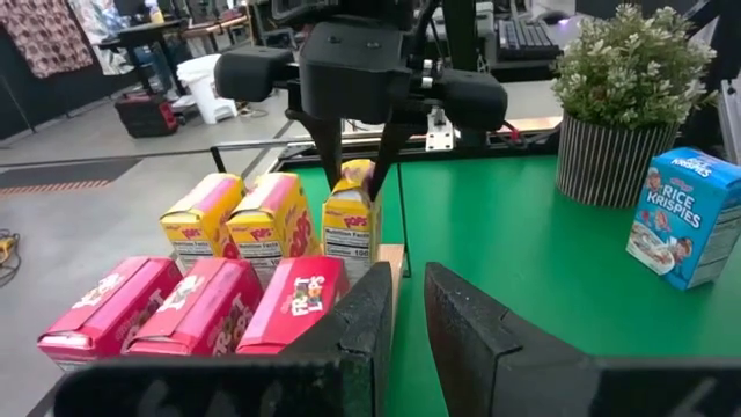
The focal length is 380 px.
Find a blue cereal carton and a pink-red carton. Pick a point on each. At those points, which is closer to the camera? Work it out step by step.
Blue cereal carton: pixel (686, 229), depth ≈ 35.3 cm
Pink-red carton: pixel (307, 285), depth ≈ 21.3 cm
Comparison: 21.3 < 35.3
Closer: pink-red carton
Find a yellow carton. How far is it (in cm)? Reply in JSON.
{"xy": [193, 220], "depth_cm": 29.9}
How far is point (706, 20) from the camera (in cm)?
52.4
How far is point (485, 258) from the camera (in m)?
0.46
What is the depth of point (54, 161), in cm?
367.1
